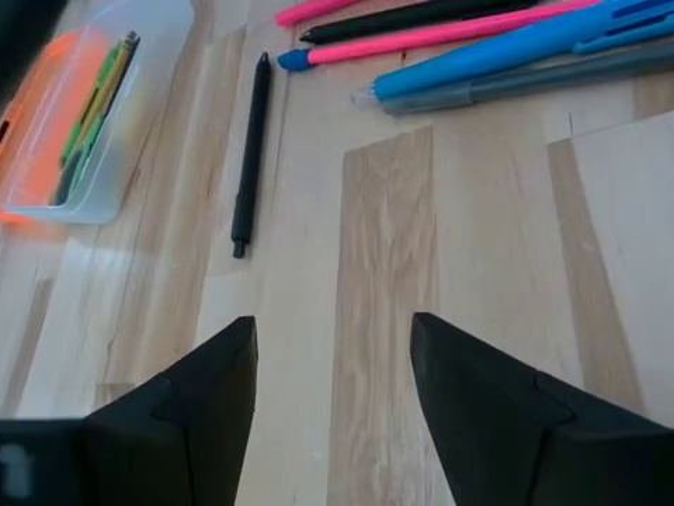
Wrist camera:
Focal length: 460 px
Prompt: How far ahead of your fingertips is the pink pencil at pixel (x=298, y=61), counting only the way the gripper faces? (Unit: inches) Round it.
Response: 8 inches.

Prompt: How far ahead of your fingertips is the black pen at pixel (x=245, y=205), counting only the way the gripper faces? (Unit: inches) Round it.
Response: 6 inches.

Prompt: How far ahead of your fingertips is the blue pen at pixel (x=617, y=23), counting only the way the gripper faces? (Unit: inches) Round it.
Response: 3 inches.

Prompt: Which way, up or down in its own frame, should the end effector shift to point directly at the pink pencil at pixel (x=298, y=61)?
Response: Up.

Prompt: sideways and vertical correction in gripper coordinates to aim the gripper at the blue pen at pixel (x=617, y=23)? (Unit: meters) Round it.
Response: 0.11 meters right, 0.08 meters up.

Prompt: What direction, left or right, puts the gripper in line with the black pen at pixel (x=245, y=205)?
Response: Left.

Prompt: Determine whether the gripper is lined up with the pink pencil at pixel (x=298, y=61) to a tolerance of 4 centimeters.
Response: Nope.

